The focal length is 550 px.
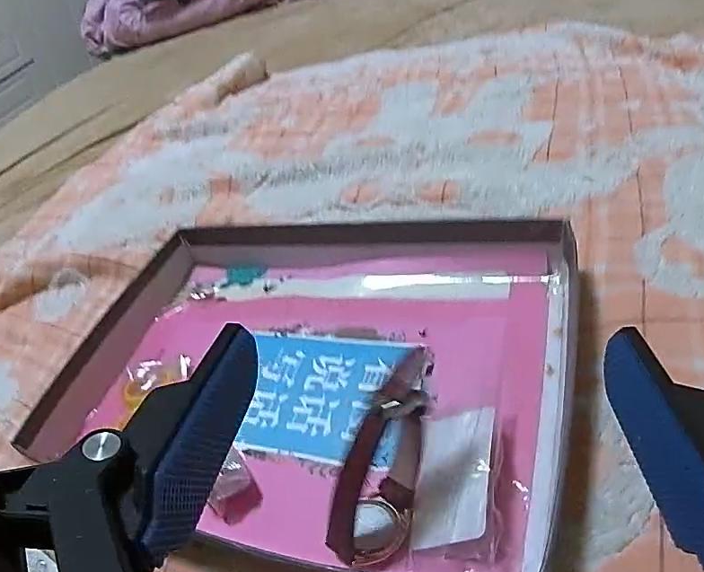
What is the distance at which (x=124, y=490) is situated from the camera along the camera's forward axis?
0.077 m

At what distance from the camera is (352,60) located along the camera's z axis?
78.1 cm

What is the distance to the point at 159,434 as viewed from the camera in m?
0.086

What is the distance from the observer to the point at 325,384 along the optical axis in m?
0.316

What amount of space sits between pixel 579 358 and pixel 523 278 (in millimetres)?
76

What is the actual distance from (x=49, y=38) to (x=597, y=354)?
2.814 metres

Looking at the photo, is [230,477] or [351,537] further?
[230,477]

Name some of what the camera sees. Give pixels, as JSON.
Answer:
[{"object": "watch", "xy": [378, 488]}, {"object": "shallow box", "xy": [568, 286]}]

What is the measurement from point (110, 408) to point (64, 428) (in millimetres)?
37

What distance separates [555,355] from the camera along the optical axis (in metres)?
0.289

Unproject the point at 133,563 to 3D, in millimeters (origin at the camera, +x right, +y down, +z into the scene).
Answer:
(-29, 37, 62)

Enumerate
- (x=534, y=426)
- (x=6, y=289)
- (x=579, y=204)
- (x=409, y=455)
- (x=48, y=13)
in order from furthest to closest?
(x=48, y=13) > (x=6, y=289) > (x=579, y=204) > (x=534, y=426) > (x=409, y=455)

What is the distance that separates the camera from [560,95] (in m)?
0.526

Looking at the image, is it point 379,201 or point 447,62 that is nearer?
point 379,201

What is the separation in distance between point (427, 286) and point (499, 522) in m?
0.176

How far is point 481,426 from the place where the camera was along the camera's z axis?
0.248 m

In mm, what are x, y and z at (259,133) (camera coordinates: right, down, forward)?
(-113, -179, 638)

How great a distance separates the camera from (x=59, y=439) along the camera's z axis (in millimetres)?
321
